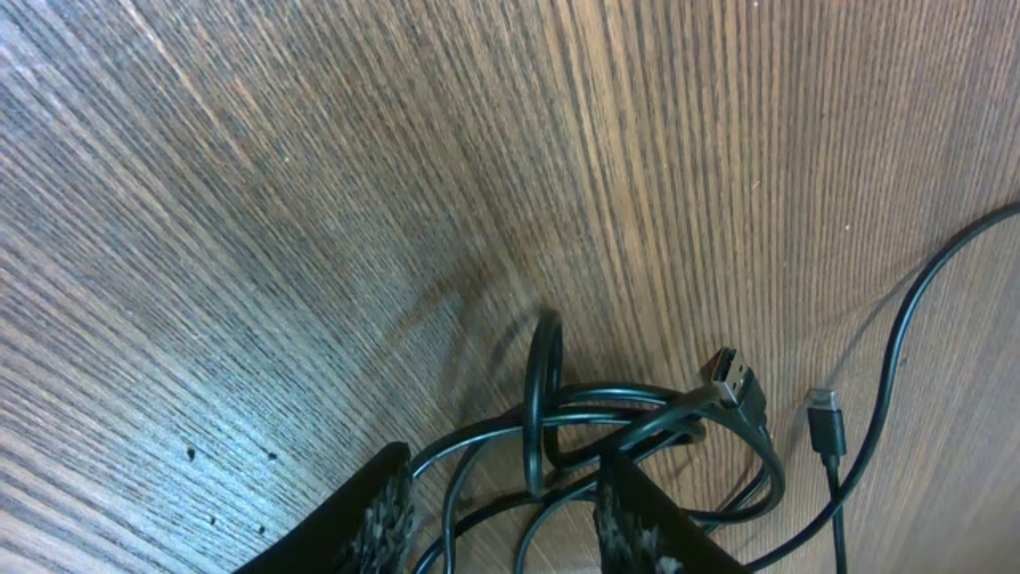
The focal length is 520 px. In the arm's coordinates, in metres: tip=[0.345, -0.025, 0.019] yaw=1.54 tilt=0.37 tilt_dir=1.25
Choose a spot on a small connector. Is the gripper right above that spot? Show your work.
Small connector: pixel (823, 401)
Spot straight below the gripper: (458, 361)
Offset right in the image ~ 0.133 m
Offset up in the image ~ -0.054 m
Image right, in the arm's axes = (cos(yaw), sin(yaw)) = (cos(1.54), sin(1.54)) = (0.031, 1.000)
Image up, in the arm's axes = (-sin(yaw), cos(yaw)) = (-1.000, 0.031)
Move = offset right * image right + offset up * image up = 0.133 * (0.031, 1.000) + (-0.054) * (-1.000, 0.031) = (0.058, 0.131) m
New position = tip + move = (0.345, -0.025) + (0.058, 0.131) = (0.403, 0.106) m
Distance to move = sqrt(0.058**2 + 0.131**2) = 0.143 m
Lined up (within 0.02 m)? 0.143 >= 0.02, so no
